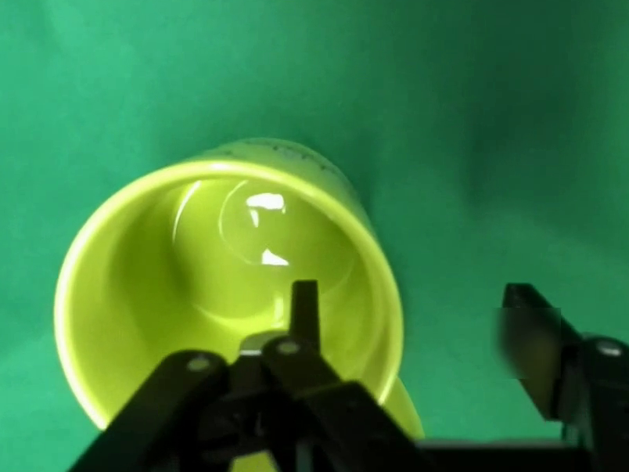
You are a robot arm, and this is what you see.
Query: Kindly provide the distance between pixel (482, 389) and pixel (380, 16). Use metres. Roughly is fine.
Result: about 0.16 m
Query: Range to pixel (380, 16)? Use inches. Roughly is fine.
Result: about 8 in
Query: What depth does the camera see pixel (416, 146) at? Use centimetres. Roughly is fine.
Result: about 22 cm
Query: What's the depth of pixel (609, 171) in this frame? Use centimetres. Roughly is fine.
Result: about 22 cm
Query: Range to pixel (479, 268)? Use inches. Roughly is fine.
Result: about 9 in
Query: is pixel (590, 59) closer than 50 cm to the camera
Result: yes
